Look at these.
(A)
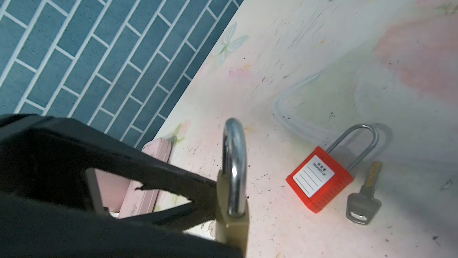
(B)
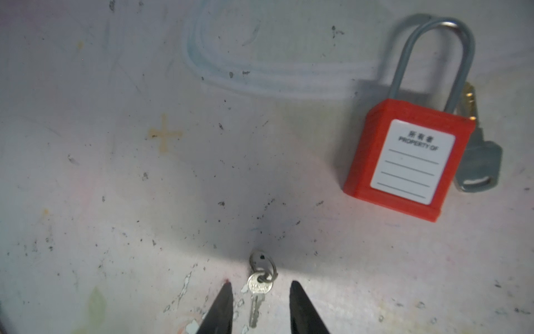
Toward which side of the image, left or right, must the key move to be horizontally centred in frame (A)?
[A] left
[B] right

A

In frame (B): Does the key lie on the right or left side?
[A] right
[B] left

A

